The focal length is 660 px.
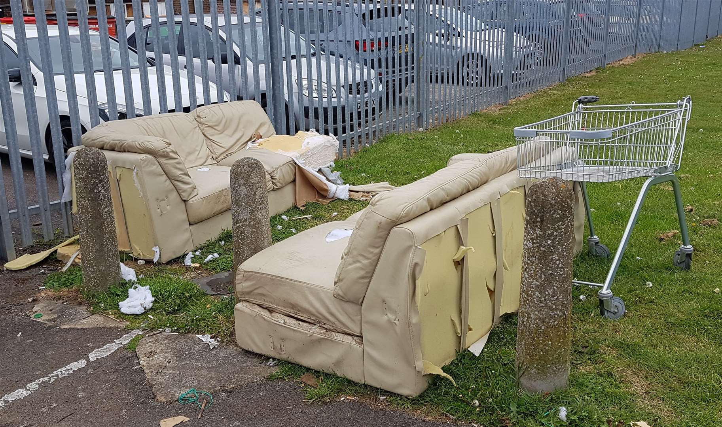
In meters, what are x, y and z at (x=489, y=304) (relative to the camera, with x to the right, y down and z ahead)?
(0.73, 0.52, 3.74)

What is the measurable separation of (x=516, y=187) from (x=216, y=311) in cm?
208

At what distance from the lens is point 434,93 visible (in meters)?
10.6

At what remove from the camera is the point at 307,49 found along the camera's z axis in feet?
26.7

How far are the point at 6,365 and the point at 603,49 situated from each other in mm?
15752

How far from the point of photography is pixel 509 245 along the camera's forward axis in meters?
3.94

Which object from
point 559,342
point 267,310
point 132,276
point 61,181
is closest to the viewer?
point 559,342

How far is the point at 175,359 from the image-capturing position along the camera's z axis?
12.5ft

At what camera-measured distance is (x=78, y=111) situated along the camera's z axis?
19.3ft

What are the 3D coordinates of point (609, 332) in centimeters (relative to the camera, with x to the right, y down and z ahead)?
(147, 70, 388)

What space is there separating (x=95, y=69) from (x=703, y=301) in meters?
6.23

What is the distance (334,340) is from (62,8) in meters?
3.99

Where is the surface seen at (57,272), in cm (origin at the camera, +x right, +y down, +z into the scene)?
(-238, 46, 516)

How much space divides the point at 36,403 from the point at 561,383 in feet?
8.73

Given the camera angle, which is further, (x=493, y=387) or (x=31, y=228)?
(x=31, y=228)

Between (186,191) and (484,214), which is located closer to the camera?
(484,214)

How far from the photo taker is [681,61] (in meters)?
17.8

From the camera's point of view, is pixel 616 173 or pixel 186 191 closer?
pixel 616 173

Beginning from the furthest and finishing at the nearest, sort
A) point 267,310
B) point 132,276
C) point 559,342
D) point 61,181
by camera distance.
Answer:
1. point 61,181
2. point 132,276
3. point 267,310
4. point 559,342

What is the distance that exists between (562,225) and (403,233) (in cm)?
72

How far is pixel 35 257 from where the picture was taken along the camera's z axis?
536 centimetres

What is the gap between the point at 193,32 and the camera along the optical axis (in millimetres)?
8477

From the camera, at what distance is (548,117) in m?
10.7
